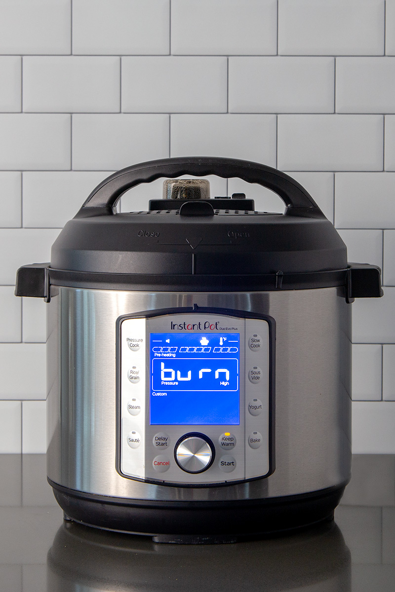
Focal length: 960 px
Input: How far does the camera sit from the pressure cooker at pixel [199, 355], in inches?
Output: Maybe 31.1 in.
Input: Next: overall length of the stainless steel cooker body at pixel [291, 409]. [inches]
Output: Best guess, 10.1 in.
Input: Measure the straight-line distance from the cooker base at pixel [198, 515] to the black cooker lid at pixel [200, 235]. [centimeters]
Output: Close to 23.5 cm.
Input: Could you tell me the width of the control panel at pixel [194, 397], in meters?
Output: It's about 0.126 m across.
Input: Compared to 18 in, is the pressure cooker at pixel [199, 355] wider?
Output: No.
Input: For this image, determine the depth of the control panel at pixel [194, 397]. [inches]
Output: Its depth is about 31.3 in.
